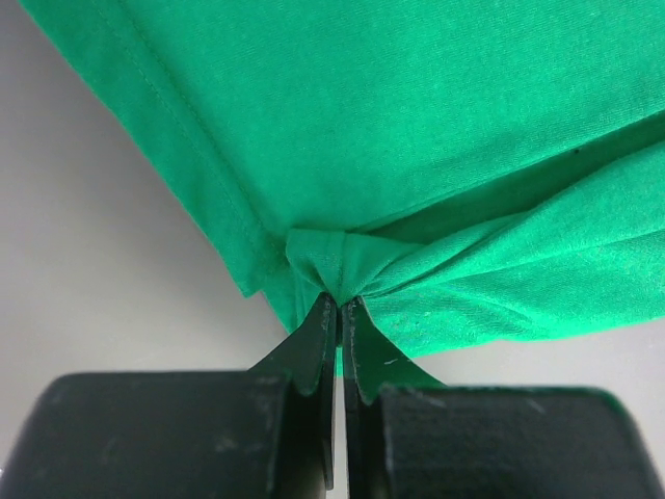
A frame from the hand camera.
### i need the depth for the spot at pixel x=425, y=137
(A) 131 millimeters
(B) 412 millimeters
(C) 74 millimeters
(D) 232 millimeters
(A)

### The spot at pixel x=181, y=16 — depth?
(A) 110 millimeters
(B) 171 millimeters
(A)

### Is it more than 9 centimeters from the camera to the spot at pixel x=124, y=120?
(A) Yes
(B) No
(A)

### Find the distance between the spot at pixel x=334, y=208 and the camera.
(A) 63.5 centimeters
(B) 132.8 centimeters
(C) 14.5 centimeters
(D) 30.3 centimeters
(C)

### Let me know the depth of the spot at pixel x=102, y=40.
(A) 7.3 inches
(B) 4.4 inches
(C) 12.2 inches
(B)

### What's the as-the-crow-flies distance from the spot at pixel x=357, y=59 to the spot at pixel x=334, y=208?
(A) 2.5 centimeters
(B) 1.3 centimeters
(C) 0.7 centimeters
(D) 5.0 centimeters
(D)

